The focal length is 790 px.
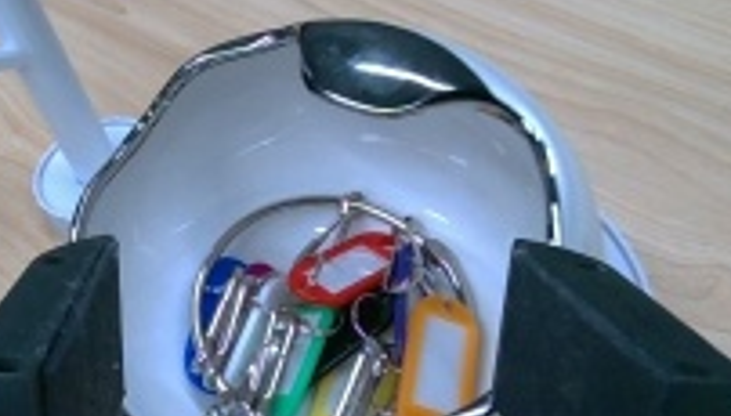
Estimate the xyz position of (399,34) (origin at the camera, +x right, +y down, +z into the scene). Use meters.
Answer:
(0.007, -0.040, 0.191)

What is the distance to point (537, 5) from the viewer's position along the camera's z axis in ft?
1.21

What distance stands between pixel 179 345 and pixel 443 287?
8.3cm

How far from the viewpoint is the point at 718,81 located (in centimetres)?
32.9

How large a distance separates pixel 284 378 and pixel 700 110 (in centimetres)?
19.5

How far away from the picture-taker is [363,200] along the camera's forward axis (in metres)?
0.26

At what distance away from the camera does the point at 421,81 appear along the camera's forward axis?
18.1cm

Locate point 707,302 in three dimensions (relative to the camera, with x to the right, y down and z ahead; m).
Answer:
(0.109, 0.031, 0.270)

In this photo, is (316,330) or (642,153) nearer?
(316,330)

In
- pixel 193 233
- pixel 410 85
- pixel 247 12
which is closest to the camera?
pixel 410 85

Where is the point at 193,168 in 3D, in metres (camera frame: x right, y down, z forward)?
(-0.054, -0.012, 0.242)

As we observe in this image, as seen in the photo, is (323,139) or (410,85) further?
(323,139)

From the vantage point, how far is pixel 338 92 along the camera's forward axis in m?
0.18

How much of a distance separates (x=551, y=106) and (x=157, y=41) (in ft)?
0.63

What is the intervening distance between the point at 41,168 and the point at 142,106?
0.196 feet

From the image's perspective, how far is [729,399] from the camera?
75 millimetres

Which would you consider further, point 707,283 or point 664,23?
point 664,23

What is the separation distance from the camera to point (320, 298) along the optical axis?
23.5 cm

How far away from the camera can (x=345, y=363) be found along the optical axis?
0.770 feet

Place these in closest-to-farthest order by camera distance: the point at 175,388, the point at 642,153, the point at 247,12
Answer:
the point at 175,388 < the point at 642,153 < the point at 247,12

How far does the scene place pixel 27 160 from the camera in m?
0.35

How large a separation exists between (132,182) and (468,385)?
11.2cm

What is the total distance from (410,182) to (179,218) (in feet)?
0.24
